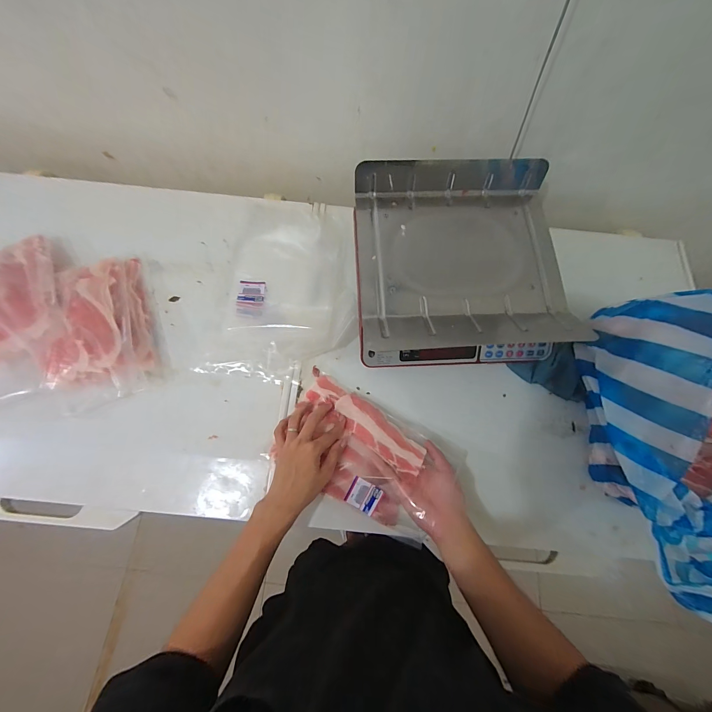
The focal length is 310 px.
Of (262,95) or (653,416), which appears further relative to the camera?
(262,95)

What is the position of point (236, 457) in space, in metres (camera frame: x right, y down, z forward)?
(-0.210, 0.179, 0.547)

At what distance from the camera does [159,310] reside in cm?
60.5

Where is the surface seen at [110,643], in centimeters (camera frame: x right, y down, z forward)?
(-101.5, 118.9, 128.4)

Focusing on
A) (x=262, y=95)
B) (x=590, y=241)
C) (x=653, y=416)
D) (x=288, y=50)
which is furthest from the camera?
(x=590, y=241)

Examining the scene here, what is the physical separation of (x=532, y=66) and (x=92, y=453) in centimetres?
95.1

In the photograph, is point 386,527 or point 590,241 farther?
point 590,241

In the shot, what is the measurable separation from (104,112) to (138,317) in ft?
1.47

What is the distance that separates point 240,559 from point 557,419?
57.6cm

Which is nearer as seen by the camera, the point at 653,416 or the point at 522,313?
the point at 653,416

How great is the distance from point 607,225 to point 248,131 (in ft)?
2.80

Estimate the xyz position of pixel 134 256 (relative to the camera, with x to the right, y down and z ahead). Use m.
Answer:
(-0.457, -0.205, 0.641)

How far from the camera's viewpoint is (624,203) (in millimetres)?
700

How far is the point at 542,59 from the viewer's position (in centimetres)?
45.5

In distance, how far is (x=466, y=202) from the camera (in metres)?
0.59

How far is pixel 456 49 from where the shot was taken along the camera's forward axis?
0.49 metres

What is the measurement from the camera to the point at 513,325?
49.3cm

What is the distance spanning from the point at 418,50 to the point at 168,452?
0.80 m

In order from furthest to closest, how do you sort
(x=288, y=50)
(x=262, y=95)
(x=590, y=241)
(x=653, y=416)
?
(x=590, y=241), (x=262, y=95), (x=288, y=50), (x=653, y=416)

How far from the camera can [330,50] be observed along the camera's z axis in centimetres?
51.3

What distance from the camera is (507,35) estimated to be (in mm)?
454

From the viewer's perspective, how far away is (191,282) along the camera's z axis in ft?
2.10

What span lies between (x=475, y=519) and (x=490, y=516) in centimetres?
2.7
